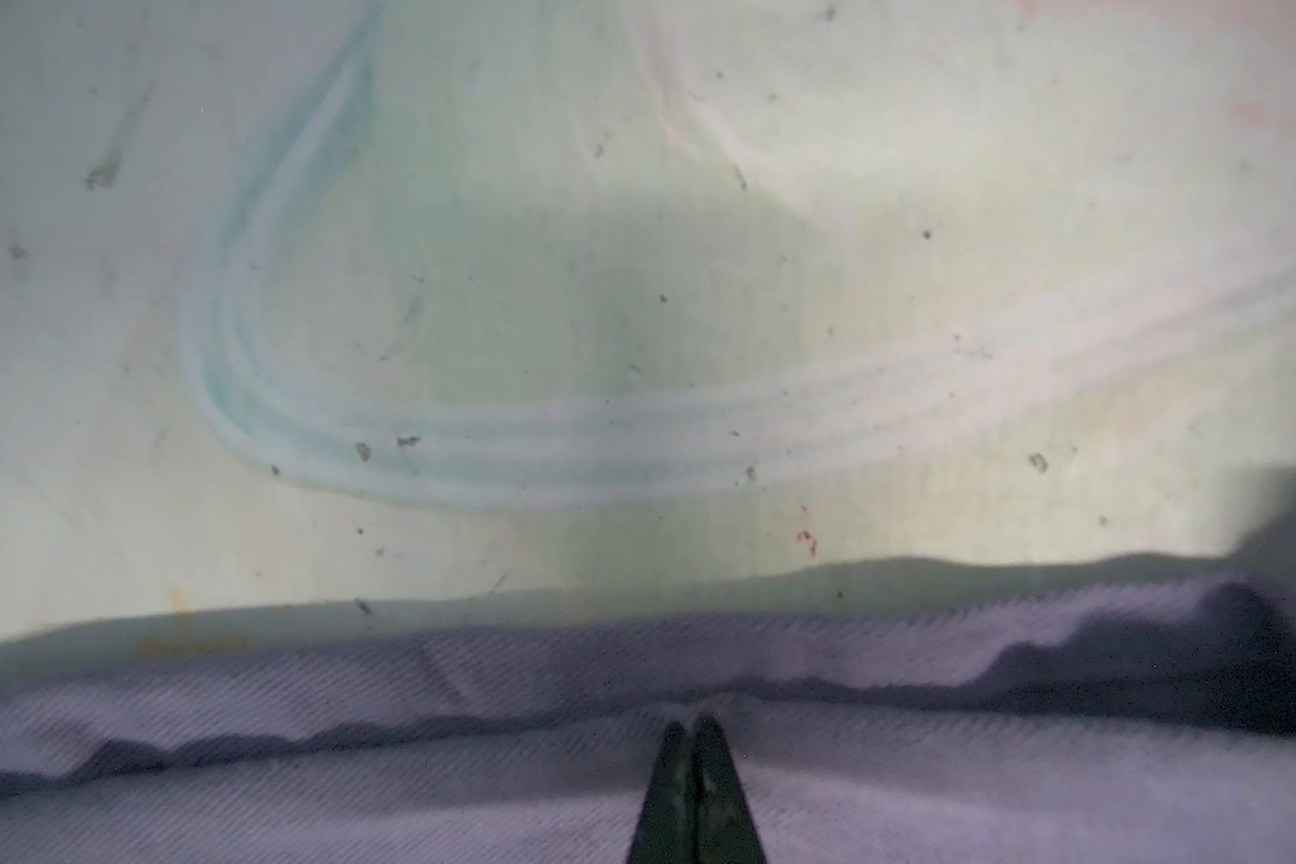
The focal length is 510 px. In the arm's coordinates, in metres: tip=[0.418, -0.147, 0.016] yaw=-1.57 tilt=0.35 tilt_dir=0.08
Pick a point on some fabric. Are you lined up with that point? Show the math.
Fabric: pixel (1200, 719)
Spot straight below the gripper: (688, 717)
Gap right in the picture ≈ 0.091 m
Gap up in the picture ≈ 0.005 m
Picture right, in the arm's axes = (cos(yaw), sin(yaw)) = (cos(-1.57), sin(-1.57)) = (0.001, -1.000)
Picture up, in the arm's axes = (-sin(yaw), cos(yaw)) = (1.000, 0.001)
Move = gap right × picture right + gap up × picture up = 0.091 × (0.001, -1.000) + 0.005 × (1.000, 0.001) = (0.005, -0.091) m
New position = tip + move = (0.418, -0.147) + (0.005, -0.091) = (0.423, -0.238) m
Distance to move = √(0.005² + (-0.091)²) = 0.091 m
Lined up (within 0.02 m)? 0.091 ≥ 0.02, so no
